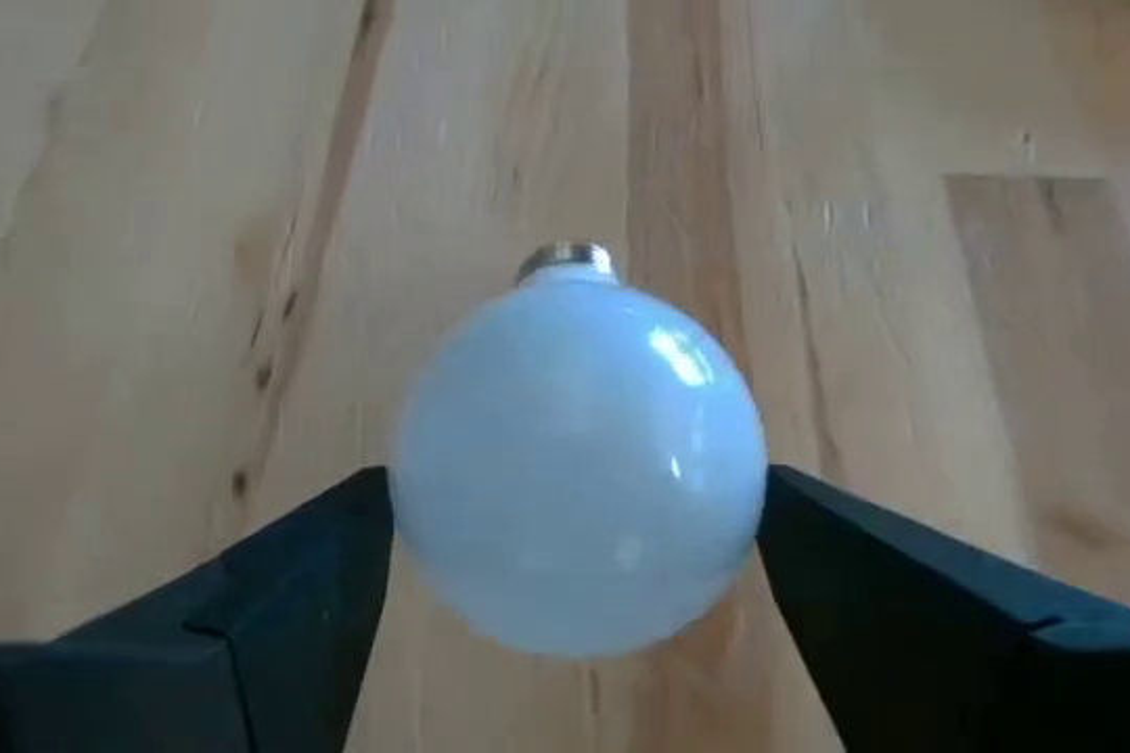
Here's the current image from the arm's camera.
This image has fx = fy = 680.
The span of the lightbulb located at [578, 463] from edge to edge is 2.0 in.
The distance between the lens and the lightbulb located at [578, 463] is 3.4 in.
